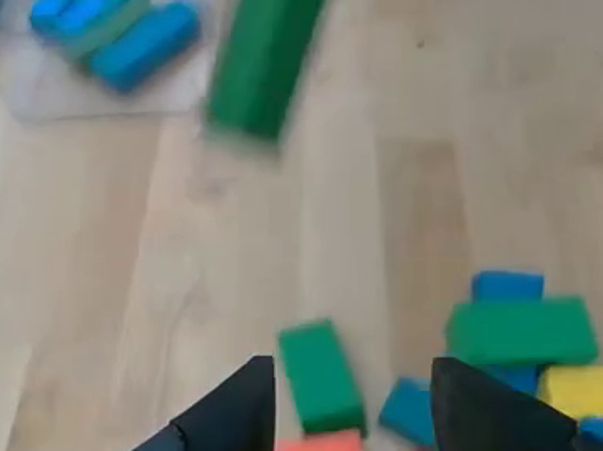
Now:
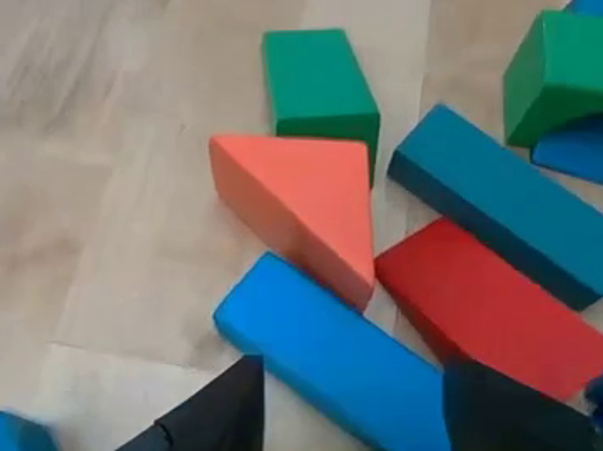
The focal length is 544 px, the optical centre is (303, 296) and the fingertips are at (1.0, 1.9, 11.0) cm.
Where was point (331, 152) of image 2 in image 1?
[337, 443]
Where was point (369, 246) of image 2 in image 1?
out of view
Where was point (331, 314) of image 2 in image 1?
out of view
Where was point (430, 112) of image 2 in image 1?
[396, 384]
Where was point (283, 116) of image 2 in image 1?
[304, 416]
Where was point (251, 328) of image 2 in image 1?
out of view
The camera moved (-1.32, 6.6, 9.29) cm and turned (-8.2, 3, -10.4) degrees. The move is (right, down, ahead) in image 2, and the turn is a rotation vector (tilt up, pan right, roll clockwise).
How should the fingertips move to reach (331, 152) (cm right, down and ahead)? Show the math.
Match in image 1: (337, 443)
Lens distortion: small
With the camera's turn undone = (337, 443) rotated by (8.2, -3, 10.4) degrees = (289, 363)
Shift in y = 363 − 152 = 211 px
Pixels from centre = 363 − 296 = 67 px
Depth = (focal length × move down − pixels from centre × move ahead) / shift = (544 × 6.6 − 67 × 9.29) / 211 = (3590.4 − 622.43) / 211 = 2967.97 / 211 = 14.1 cm
Right of the camera = (x − centre x) × depth / focal length = (331 − 303) × 14.1 / 544 = 0.7 cm
Down from the camera = (y − centre y) × depth / focal length = (152 − 296) × 14.1 / 544 = -3.7 cm
From the fingertips = (right, down, depth) − fingertips = (0.7, -3.7, 14.1) − (1.0, 1.9, 11.0) = (-0.3, -5.6, 3.1) cm
Would closing now pinch that exact spot? no
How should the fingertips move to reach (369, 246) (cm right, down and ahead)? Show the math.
Match in image 1: out of view, so can't triangulate
Depth by eye ≈ 13.2 cm
Right of the camera = (x − centre x) × depth / focal length = (369 − 303) × 13.2 / 544 = 1.6 cm
Down from the camera = (y − centre y) × depth / focal length = (246 − 296) × 13.2 / 544 = -1.2 cm
From the fingertips = (right, down, depth) − fingertips = (1.6, -1.2, 13.2) − (1.0, 1.9, 11.0) = (0.6, -3.1, 2.2) cm
Would closing now pinch that exact spot? no
